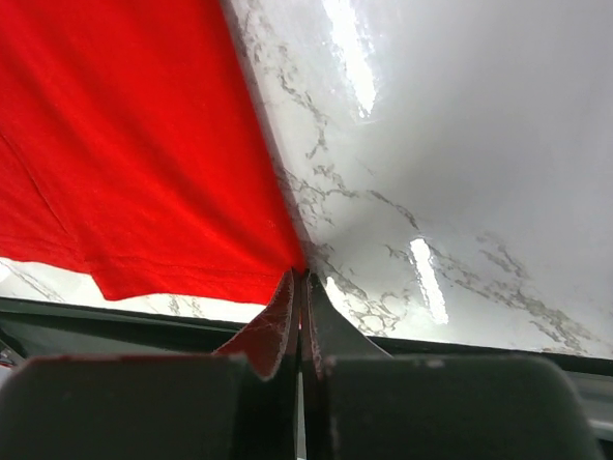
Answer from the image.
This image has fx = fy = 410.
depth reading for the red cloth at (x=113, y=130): 134 millimeters
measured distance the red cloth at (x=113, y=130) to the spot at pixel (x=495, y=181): 118 millimeters
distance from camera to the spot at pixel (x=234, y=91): 107 millimeters
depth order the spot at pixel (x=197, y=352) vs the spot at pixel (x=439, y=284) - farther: the spot at pixel (x=197, y=352)
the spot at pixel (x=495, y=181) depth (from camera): 98 millimeters
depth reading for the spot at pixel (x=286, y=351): 78 millimeters
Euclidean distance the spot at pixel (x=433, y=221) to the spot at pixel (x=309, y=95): 49 millimeters
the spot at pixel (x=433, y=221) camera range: 114 millimeters
